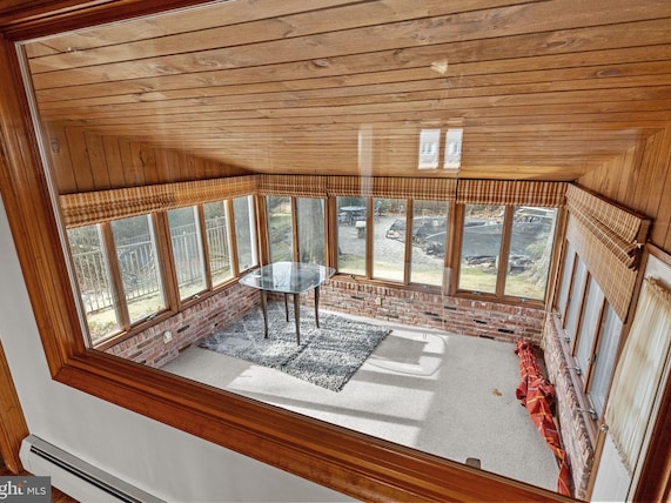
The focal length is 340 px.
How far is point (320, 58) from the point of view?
1335 millimetres

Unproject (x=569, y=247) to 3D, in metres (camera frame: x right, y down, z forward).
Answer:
(1.99, -0.03, 2.80)

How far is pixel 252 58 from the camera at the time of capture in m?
1.38

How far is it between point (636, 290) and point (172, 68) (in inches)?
87.5

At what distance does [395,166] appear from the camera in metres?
2.85

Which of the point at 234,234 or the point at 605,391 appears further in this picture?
the point at 234,234

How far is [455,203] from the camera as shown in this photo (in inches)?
127

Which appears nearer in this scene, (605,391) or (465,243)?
(605,391)

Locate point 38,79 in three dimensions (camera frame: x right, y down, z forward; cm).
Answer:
(-93, -54, 109)

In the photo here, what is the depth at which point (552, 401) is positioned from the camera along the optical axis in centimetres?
245

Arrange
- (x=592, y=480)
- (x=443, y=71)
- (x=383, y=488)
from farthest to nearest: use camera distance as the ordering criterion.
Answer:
(x=443, y=71) > (x=592, y=480) > (x=383, y=488)

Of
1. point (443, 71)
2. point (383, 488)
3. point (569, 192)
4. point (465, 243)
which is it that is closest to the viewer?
point (383, 488)

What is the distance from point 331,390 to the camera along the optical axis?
2.23 meters

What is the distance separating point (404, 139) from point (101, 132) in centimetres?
200

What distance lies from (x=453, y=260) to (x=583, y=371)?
1.48 m

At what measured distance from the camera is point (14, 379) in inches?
50.3

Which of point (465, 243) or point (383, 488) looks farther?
point (465, 243)

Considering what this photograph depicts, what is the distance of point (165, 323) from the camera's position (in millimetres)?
2882

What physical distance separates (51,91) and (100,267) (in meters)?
0.86

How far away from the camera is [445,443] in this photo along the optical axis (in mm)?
1336

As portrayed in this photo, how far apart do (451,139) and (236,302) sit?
96.1 inches

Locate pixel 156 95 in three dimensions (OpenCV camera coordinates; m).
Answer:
(-0.94, -0.82, 1.82)

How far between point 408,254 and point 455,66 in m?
2.23
